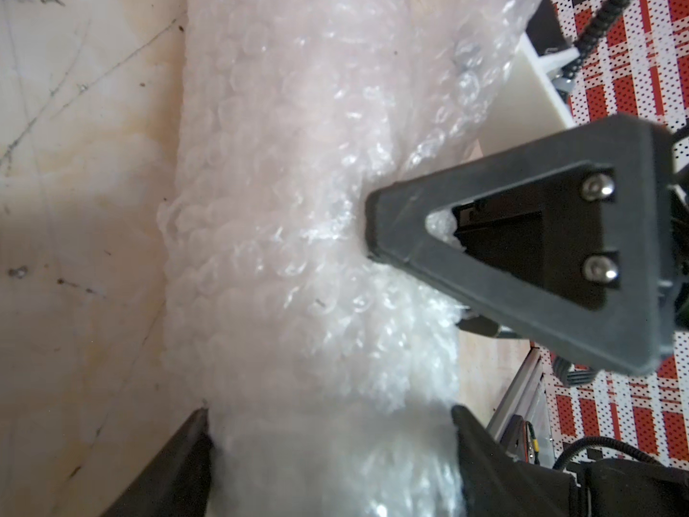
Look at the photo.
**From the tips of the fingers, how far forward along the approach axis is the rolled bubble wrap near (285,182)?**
Looks like 0.018 metres.

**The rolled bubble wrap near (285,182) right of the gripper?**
Nope

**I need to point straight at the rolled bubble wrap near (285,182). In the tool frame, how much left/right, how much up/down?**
It's 0.010 metres left and 0.063 metres up in the gripper's frame.

